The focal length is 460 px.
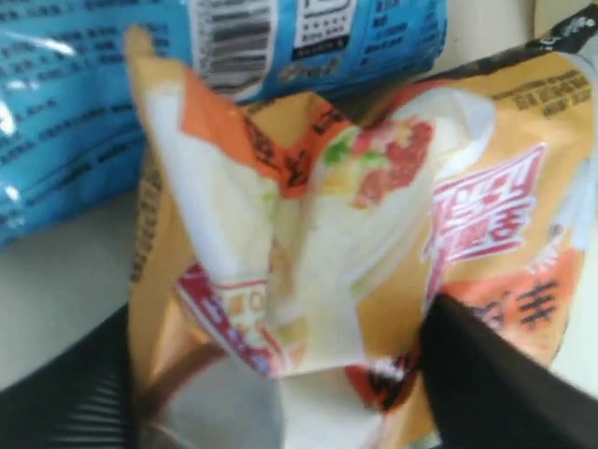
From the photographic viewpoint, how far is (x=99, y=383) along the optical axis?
7.6 cm

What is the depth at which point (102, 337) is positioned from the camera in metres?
0.091

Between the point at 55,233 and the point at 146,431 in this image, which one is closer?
the point at 146,431

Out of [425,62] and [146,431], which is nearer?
[146,431]

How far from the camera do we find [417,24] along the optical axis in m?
0.113

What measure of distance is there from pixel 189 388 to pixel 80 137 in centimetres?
5.1

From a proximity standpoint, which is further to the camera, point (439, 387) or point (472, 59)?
point (472, 59)

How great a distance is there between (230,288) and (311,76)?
54 millimetres

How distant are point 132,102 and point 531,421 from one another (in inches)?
3.37

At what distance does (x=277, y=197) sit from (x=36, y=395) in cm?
4.9

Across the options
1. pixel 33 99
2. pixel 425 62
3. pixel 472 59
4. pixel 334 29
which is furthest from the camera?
pixel 472 59

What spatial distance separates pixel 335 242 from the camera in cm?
8.2

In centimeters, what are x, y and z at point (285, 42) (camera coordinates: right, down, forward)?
(-0.3, -3.3, 9.4)

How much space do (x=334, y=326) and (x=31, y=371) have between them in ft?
0.264

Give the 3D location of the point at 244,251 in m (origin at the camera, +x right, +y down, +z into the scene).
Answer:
(-0.009, 0.008, 0.077)

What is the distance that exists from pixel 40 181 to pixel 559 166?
0.105 metres

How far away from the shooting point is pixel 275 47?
93 millimetres

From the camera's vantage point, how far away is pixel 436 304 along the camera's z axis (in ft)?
0.313

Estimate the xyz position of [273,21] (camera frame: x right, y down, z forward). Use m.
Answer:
(-0.005, -0.035, 0.089)

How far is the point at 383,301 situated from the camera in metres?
0.089

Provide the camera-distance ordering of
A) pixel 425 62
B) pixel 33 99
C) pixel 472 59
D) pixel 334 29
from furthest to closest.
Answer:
pixel 472 59 → pixel 425 62 → pixel 334 29 → pixel 33 99

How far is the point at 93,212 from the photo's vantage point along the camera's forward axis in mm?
116

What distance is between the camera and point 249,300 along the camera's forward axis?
0.078 metres
